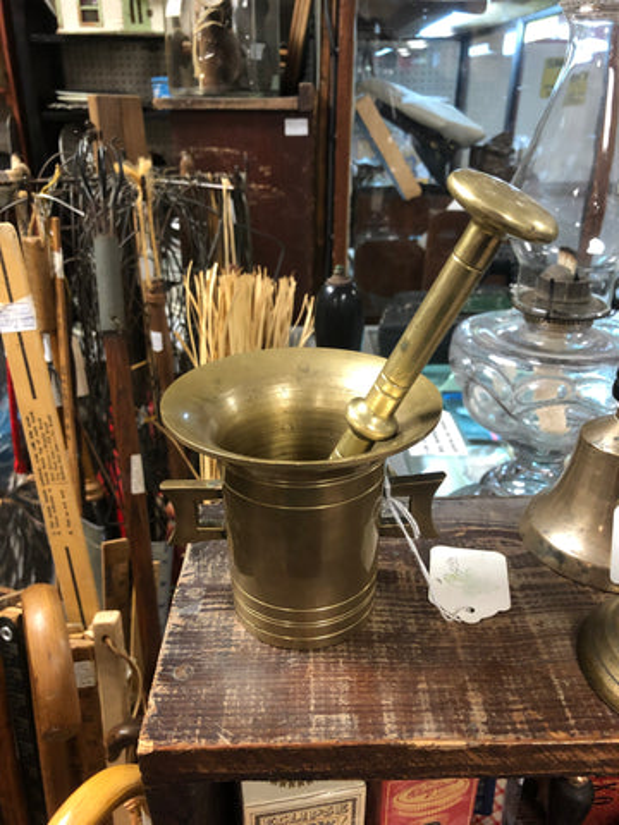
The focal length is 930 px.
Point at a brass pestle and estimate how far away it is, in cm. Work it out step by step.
Pixel: (444, 299)
Edge pixels: (341, 458), (513, 186)
Apparent size = √((513 - 341)² + (458 - 186)²) = 322 px
True size ≈ 13.6 cm
Distance from the camera = focal length × true size / apparent size = 930 × 13.6 / 322 = 39.3 cm
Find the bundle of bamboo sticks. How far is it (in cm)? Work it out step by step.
Pixel: (239, 318)
Edge pixels: (200, 473), (288, 275)
Apparent size = √((288 - 200)² + (473 - 275)²) = 217 px
True size ≈ 16.2 cm
Distance from the camera = focal length × true size / apparent size = 930 × 16.2 / 217 = 69.4 cm
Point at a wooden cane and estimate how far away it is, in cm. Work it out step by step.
Pixel: (52, 691)
Edge pixels: (42, 585), (55, 810)
Apparent size = √((55 - 42)² + (810 - 585)²) = 225 px
True size ≈ 12.4 cm
Distance from the camera = focal length × true size / apparent size = 930 × 12.4 / 225 = 51.3 cm
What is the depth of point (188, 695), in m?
0.43
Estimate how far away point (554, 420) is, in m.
0.62
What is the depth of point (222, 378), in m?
0.48
